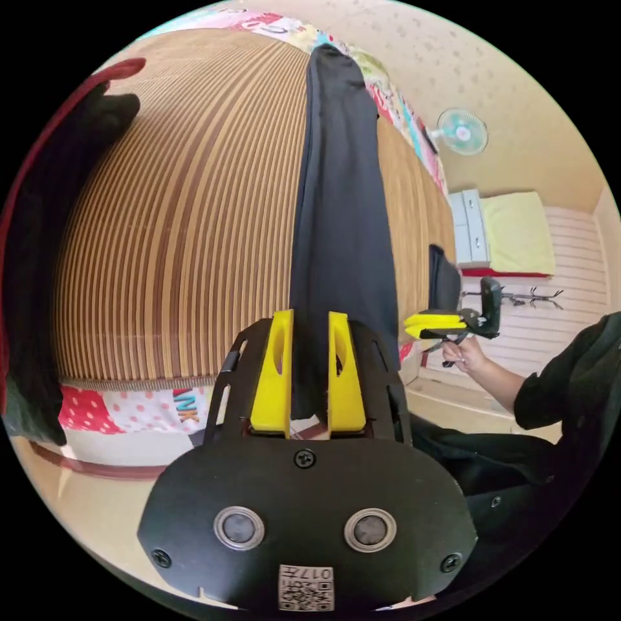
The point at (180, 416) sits 0.153 m from the camera.
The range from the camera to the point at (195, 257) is 0.151 m.
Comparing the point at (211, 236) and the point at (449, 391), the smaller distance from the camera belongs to the point at (211, 236).
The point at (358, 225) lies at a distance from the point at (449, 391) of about 2.231 m.
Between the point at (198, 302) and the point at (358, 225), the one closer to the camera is the point at (198, 302).
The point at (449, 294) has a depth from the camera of 0.597 m.
